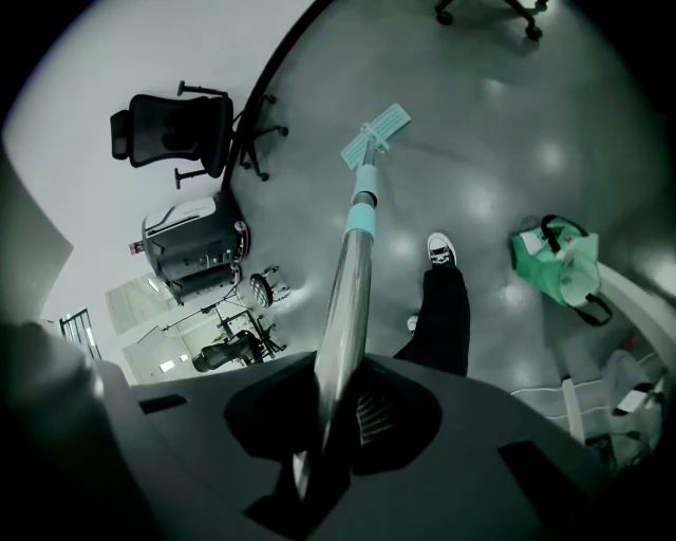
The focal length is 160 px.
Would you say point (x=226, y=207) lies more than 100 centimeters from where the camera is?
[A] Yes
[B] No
A
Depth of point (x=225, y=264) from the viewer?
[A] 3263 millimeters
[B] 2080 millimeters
B
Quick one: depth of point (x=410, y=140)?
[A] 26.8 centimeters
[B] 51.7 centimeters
B
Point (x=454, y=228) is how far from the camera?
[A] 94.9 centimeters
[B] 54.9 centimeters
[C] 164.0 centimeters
B
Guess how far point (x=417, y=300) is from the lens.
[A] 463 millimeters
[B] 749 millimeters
B
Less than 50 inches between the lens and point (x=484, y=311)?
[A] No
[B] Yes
B
